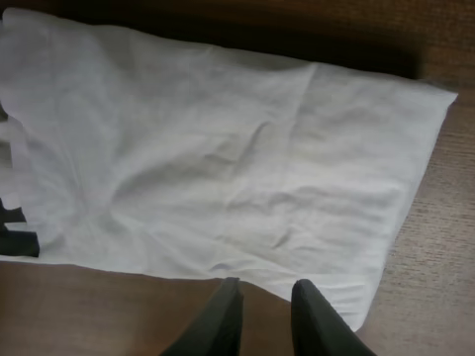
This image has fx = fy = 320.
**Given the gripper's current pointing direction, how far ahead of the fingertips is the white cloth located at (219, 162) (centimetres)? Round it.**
around 10 cm

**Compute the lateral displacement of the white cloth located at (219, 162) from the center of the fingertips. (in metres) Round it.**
left 0.03 m

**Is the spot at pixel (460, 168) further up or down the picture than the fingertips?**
up

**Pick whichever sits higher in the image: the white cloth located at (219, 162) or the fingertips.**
the white cloth located at (219, 162)

